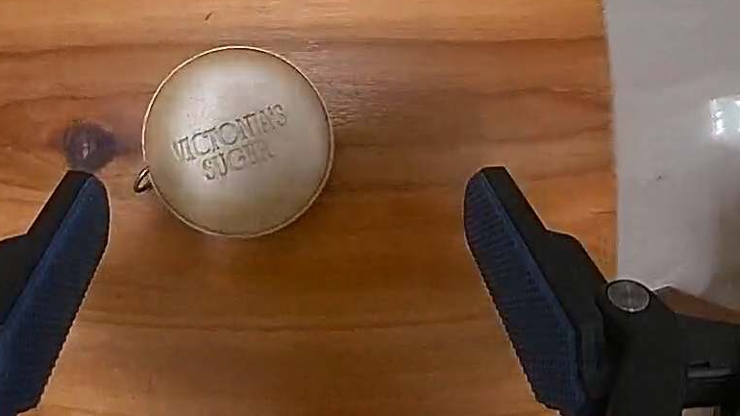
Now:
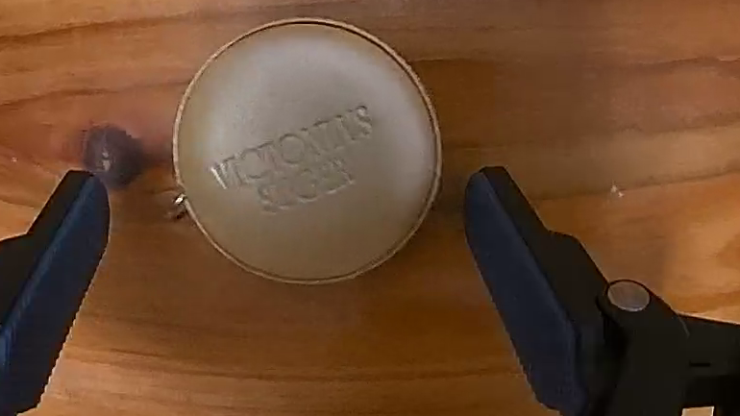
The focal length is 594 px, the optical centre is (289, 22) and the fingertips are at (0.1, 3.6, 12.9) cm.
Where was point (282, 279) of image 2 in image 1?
[217, 234]
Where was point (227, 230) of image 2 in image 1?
[177, 194]
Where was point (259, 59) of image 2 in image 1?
[209, 70]
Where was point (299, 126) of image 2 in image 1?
[234, 117]
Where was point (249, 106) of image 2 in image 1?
[200, 102]
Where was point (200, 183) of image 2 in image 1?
[160, 158]
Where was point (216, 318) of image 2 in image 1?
[163, 275]
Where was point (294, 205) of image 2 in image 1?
[228, 175]
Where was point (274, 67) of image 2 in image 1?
[219, 76]
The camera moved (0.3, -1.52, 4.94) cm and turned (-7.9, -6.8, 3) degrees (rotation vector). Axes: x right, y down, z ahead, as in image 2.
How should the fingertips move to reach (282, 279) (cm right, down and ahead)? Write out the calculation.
In image 1: (217, 234)
Lens distortion: significant, but it mostly cancels in the depth
Without the rotation = (217, 234) rotated by (7.9, 6.8, -3) degrees = (298, 146)
Disparity in y = 146 - 279 = -133 px
Pixels from centre = 146 - 22 = 124 px
Depth = (focal length * move down - pixels from centre * move ahead) / disparity = (594 * (-1.52) - 124 * 4.94) / (-133) = (-902.88 - 612.56) / (-133) = -1515.44 / (-133) = 11.4 cm
Right of the camera: about -0.2 cm
Down from the camera: about 5.3 cm
Offset = (right, down, depth) - fingertips = (-0.2, 5.3, 11.4) - (0.1, 3.6, 12.9) = (-0.3, 1.7, -1.5) cm
Would closing now pinch that exact spot? maybe
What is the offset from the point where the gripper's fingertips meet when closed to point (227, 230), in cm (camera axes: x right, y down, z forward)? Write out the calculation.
In image 1: (177, 194)
Lens distortion: small
Without the rotation = (177, 194) rotated by (7.9, 6.8, -3) degrees = (258, 110)
Disparity in y = 110 - 230 = -120 px
Pixels from centre = 110 - 22 = 88 px
Depth = (focal length * move down - pixels from centre * move ahead) / disparity = (594 * (-1.52) - 88 * 4.94) / (-120) = (-902.88 - 434.72) / (-120) = -1337.6 / (-120) = 11.1 cm
Right of the camera: about -1.2 cm
Down from the camera: about 4.1 cm
Offset = (right, down, depth) - fingertips = (-1.2, 4.1, 11.1) - (0.1, 3.6, 12.9) = (-1.3, 0.5, -1.8) cm
Would closing now pinch that exact spot? yes
